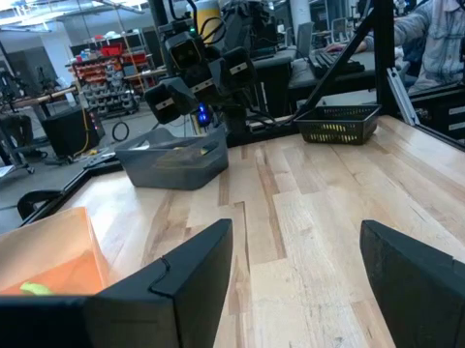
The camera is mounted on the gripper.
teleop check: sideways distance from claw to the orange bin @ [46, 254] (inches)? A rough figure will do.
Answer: left: 12
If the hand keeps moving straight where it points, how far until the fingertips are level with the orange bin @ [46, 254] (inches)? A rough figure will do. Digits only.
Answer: 10
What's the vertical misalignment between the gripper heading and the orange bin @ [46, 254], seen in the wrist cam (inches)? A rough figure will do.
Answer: down: 7
